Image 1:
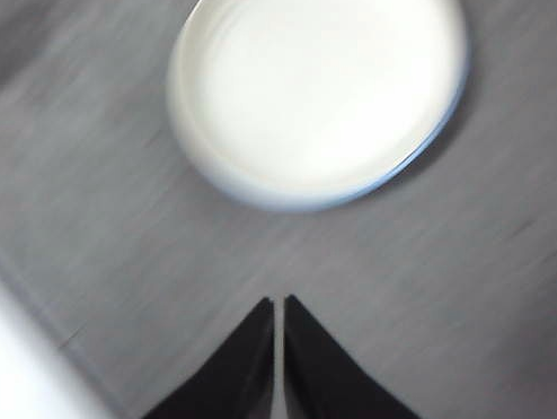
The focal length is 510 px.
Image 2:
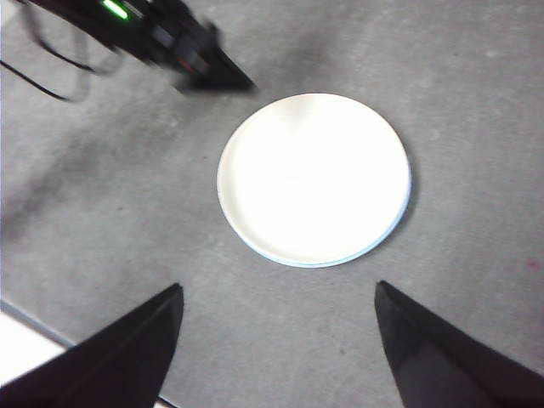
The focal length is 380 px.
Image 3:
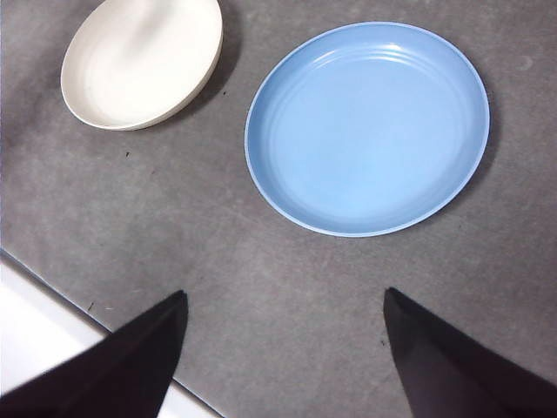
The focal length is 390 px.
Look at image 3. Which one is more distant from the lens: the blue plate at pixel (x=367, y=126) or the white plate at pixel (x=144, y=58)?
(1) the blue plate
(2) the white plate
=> 2
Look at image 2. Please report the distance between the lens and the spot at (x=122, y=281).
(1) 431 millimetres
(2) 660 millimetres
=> 1
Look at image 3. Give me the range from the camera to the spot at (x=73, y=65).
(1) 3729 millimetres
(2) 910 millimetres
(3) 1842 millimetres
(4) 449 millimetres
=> 4
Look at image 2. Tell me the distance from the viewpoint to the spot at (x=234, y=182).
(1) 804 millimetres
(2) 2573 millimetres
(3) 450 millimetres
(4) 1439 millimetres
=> 3
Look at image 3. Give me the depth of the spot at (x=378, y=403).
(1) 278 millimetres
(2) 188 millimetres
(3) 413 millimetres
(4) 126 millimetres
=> 1
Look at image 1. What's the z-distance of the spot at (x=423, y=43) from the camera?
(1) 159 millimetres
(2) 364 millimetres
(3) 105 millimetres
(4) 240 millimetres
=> 2
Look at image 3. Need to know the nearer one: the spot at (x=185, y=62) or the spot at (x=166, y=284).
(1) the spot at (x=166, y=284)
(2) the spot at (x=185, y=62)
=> 1
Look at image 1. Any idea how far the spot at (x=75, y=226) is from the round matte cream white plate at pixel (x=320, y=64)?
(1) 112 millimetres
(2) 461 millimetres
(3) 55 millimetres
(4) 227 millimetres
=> 4
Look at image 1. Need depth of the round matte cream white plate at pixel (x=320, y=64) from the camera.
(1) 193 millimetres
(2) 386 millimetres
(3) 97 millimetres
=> 2
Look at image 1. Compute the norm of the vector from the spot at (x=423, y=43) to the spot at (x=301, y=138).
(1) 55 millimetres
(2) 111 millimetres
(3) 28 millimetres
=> 2
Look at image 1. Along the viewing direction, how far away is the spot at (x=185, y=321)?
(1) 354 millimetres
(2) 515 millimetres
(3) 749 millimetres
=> 1
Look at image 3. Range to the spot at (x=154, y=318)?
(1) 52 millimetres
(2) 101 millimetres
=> 2
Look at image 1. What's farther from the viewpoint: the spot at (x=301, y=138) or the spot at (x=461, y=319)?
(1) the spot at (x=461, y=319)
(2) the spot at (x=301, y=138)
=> 2
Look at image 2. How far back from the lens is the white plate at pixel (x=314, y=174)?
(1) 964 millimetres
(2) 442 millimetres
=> 2
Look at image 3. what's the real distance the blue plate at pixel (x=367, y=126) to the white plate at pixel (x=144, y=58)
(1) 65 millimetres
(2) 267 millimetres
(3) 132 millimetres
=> 2
